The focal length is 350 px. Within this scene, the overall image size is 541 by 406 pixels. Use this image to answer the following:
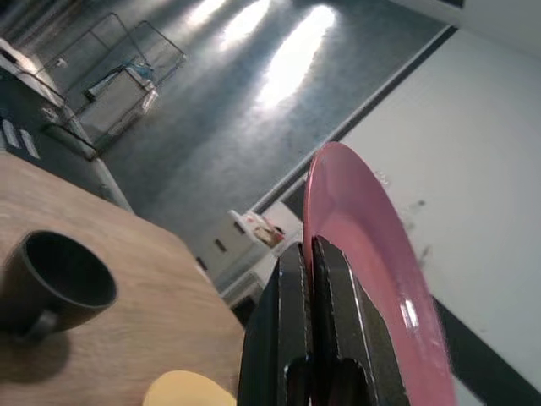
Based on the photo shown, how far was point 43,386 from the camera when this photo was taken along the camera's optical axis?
26.9 cm

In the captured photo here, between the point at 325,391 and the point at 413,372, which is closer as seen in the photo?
the point at 325,391

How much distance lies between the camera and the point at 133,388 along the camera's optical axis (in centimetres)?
33.7

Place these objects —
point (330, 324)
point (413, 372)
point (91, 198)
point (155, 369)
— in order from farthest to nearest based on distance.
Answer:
point (91, 198), point (155, 369), point (413, 372), point (330, 324)

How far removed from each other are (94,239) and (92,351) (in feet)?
0.752

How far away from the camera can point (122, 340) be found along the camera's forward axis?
15.11 inches

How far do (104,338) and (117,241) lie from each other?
0.249 m

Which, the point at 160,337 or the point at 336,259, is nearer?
the point at 336,259

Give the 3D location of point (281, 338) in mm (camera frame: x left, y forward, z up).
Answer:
(-1, 67, -26)

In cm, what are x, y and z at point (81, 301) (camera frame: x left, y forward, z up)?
(17.3, 30.6, -8.9)

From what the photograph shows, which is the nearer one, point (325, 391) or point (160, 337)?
point (325, 391)

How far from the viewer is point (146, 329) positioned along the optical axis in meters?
0.445

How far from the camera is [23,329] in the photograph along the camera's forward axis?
0.868 feet

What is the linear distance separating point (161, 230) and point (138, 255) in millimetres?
223

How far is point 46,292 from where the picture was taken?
0.248 m

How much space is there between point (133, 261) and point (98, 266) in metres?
0.259

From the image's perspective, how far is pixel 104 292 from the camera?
315 millimetres

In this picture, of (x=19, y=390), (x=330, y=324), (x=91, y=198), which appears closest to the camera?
(x=330, y=324)

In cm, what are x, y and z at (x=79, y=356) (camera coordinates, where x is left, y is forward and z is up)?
(18.2, 31.8, -14.3)

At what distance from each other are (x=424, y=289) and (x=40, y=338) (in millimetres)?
290

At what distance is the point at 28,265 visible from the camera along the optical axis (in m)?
0.253

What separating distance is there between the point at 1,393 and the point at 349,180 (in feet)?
0.916

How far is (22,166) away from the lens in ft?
1.687
